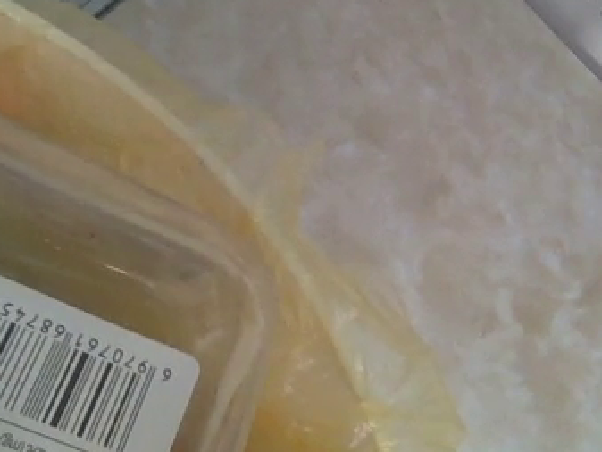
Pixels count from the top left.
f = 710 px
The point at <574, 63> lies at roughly 57.2 centimetres from the camera.
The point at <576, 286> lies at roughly 53.2 centimetres from the camera.
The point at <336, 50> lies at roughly 49.1 centimetres from the camera.
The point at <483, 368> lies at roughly 49.1 centimetres from the camera.
